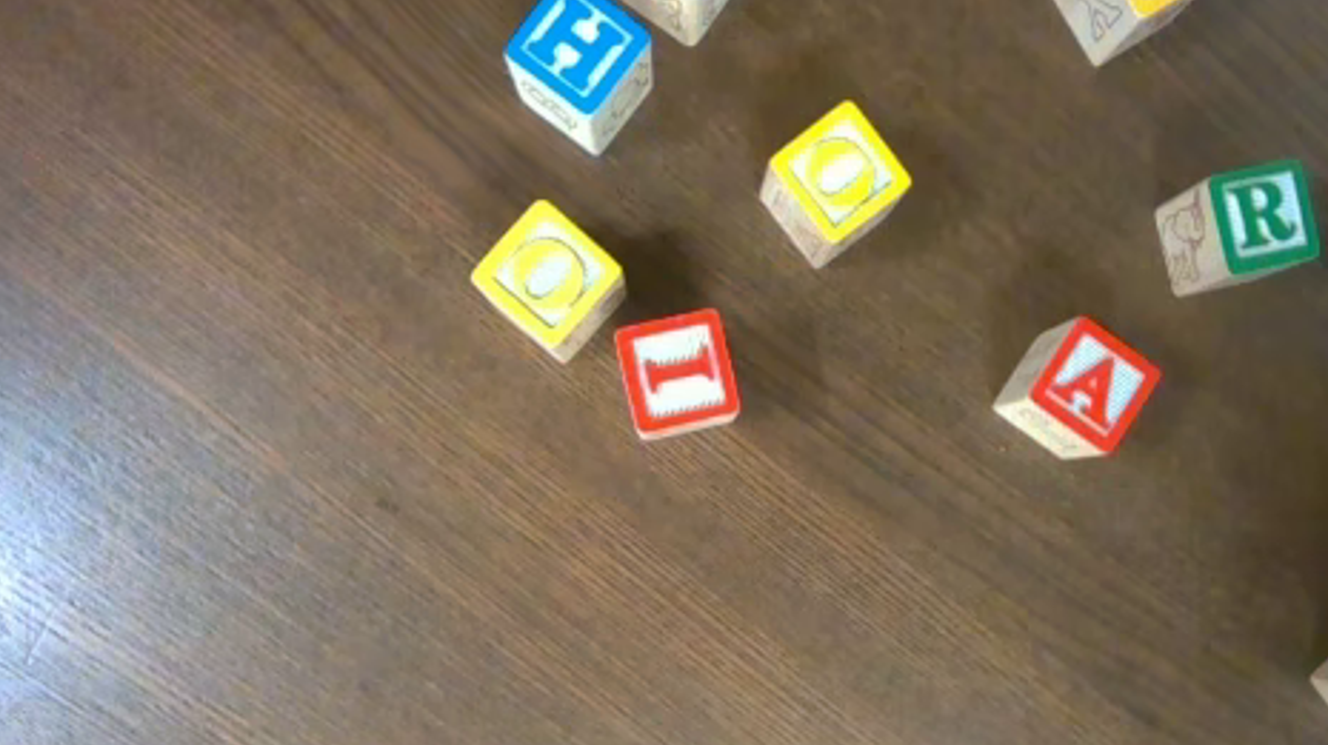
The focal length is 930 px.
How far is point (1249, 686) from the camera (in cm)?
30.3
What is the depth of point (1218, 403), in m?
0.302
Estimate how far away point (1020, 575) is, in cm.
29.7
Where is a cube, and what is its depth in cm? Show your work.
Location: (841, 181)
Edges: (796, 138), (868, 230)
Size in the image = √((868 − 796)² + (230 − 138)²) = 117 px
True size ≈ 3.3 cm
Distance = focal length × true size / size in the image = 930 × 3.3 / 117 = 26.2 cm
